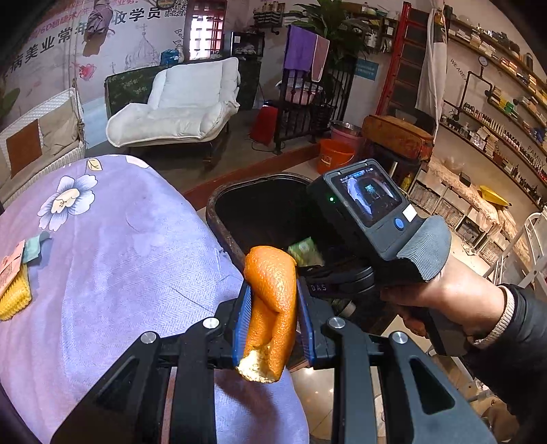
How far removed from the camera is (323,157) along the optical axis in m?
1.533

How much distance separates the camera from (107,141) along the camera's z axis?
1.575 meters

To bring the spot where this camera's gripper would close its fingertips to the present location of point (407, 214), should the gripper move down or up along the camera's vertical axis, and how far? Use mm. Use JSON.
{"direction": "up", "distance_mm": 48}

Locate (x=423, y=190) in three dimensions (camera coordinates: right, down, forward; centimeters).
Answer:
(125.8, -33.7, 143.7)

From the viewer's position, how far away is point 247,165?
1.329 metres

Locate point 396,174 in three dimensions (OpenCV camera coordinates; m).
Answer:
(1.068, -0.491, 1.572)

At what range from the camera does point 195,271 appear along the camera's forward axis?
0.545 ft

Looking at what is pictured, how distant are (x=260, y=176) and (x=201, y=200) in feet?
2.913

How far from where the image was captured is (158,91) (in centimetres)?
128.0

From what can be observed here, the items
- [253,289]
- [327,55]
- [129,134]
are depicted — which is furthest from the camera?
[327,55]

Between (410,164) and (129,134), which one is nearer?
(129,134)

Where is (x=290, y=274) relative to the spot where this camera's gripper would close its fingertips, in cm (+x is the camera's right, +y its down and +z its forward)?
(0.9, -1.0, -1.4)

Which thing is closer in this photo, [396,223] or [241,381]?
[241,381]

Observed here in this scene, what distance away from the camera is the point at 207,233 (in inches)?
8.25

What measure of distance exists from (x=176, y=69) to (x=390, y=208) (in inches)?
78.89

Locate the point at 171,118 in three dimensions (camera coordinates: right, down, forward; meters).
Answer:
(-0.598, -0.651, 0.983)

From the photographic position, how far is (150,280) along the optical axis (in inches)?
5.94

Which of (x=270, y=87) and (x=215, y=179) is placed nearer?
(x=215, y=179)

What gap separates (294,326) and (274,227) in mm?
344

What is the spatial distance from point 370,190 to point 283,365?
140 mm

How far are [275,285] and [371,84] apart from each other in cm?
225.0

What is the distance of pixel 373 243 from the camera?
0.426 ft

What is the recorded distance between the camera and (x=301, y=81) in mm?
1212

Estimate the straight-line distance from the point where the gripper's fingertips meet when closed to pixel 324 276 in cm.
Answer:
5.3

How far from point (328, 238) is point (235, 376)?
0.304 metres

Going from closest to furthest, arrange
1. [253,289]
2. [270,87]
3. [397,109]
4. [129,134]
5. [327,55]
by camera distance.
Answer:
[253,289] → [129,134] → [327,55] → [397,109] → [270,87]

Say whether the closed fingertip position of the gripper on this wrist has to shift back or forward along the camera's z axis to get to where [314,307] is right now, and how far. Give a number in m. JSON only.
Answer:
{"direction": "back", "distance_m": 0.036}
